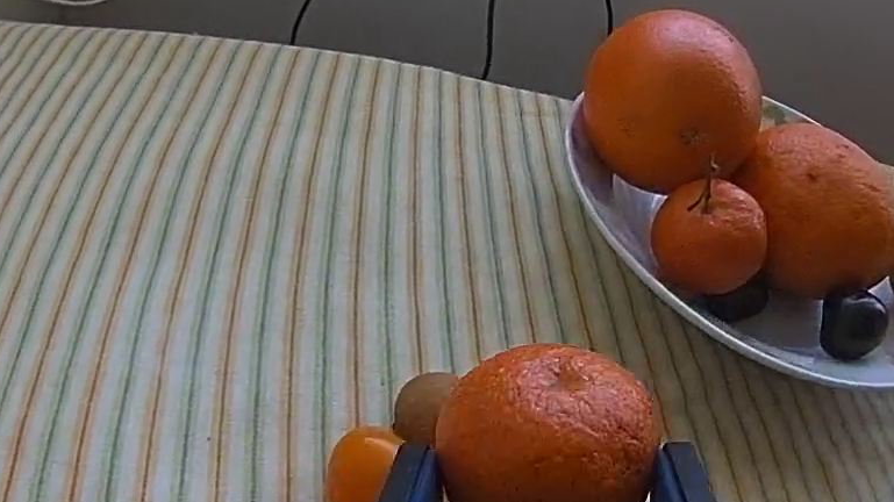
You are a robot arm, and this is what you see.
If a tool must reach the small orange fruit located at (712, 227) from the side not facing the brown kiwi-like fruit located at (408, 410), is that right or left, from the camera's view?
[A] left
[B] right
B
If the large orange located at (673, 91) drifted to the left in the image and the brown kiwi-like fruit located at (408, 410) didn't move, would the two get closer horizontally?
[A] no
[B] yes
B
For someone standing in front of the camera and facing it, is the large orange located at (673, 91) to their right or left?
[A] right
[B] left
B
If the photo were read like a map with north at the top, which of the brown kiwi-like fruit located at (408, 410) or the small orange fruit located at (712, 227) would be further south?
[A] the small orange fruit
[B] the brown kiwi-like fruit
B
